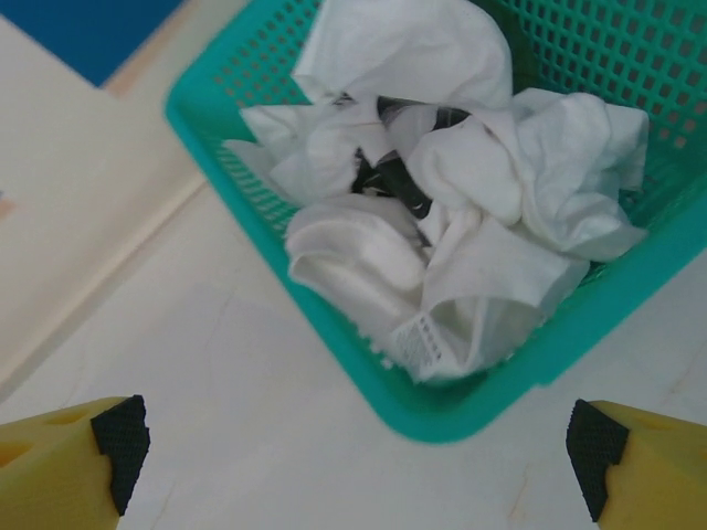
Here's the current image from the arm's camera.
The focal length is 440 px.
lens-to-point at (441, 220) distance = 0.218 m
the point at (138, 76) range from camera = 0.366 m
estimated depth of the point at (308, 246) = 0.237 m
